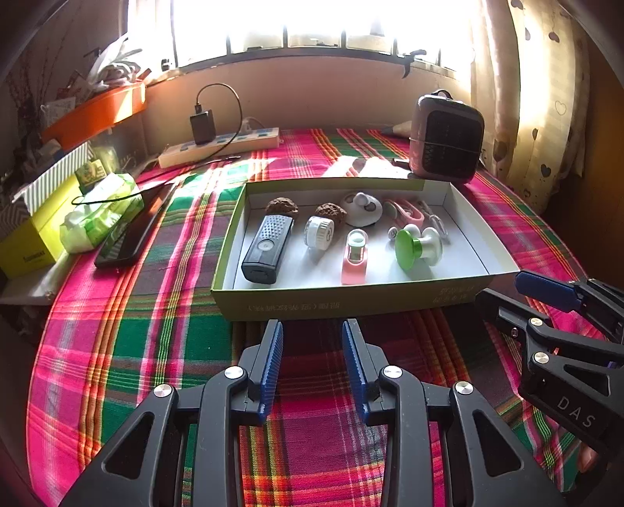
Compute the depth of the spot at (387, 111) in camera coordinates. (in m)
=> 0.515 m
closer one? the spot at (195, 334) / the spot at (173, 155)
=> the spot at (195, 334)
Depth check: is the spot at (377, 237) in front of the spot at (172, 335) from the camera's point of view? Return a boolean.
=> false
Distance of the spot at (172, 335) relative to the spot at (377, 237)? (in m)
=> 0.200 m
